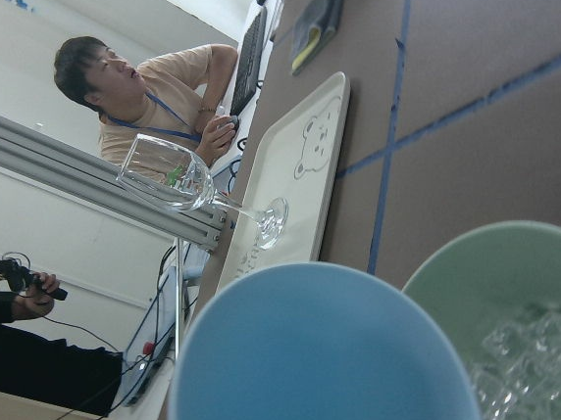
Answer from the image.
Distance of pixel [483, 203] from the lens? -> 0.316 m from the camera.
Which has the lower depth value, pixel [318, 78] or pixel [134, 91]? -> It looks like pixel [318, 78] is nearer.
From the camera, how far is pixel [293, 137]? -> Somewhere near 0.649 m.
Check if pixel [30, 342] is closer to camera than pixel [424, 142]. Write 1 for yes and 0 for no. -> 0
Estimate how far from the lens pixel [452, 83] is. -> It's about 0.393 m away.
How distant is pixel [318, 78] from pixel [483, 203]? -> About 0.399 m, straight-line.
